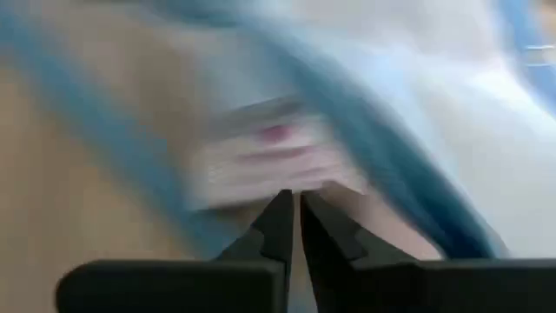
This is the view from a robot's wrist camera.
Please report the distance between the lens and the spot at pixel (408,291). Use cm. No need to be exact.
Roughly 4 cm
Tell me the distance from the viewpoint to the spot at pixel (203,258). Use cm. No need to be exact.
Roughly 12 cm
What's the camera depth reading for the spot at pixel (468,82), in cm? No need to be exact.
Roughly 18 cm
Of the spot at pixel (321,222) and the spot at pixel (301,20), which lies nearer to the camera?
The spot at pixel (321,222)
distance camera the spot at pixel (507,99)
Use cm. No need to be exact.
Roughly 18 cm
